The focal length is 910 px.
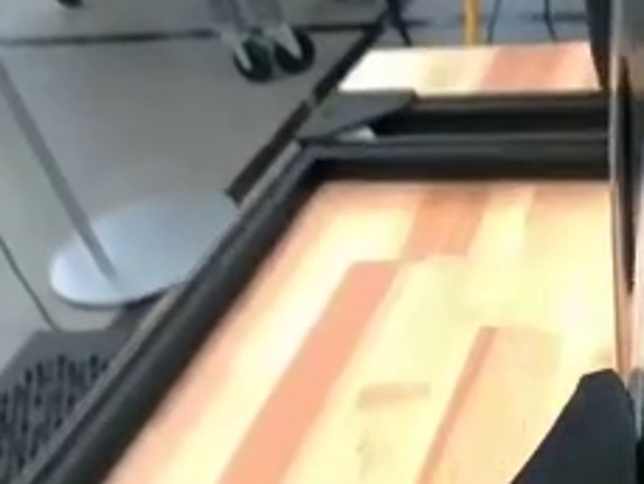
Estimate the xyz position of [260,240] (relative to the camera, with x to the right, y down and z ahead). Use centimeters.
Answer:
(-3.1, -0.1, 53.0)

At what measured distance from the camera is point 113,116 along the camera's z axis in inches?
105.81

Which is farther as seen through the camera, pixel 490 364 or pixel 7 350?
pixel 7 350

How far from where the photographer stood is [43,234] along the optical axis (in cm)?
224.9

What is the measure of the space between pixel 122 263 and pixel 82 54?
139.0 centimetres

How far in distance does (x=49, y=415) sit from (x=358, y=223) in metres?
0.355

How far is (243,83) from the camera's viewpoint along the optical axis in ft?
8.723

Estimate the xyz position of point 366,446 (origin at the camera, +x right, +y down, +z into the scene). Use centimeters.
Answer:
(2.0, 8.6, 39.2)

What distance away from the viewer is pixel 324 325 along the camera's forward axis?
467mm

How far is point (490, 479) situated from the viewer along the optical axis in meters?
0.355

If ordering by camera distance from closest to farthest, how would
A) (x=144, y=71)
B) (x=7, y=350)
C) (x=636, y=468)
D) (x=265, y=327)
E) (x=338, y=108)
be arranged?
(x=636, y=468) → (x=265, y=327) → (x=338, y=108) → (x=7, y=350) → (x=144, y=71)

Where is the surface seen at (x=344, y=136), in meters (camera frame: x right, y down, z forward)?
(0.016, -0.065, 0.580)

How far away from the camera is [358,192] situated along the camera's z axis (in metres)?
0.559

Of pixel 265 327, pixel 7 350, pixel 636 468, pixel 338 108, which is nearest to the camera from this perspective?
pixel 636 468

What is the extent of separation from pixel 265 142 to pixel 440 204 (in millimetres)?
1825

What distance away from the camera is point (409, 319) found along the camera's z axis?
449 mm

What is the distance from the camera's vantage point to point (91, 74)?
2.997 m

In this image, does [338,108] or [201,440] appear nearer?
[201,440]

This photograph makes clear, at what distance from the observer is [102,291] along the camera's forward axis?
1945 millimetres

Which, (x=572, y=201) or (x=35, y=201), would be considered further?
(x=35, y=201)

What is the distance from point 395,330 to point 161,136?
6.963 feet

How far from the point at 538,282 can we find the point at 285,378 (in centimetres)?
12.9

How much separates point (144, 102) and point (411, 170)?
2.263 m
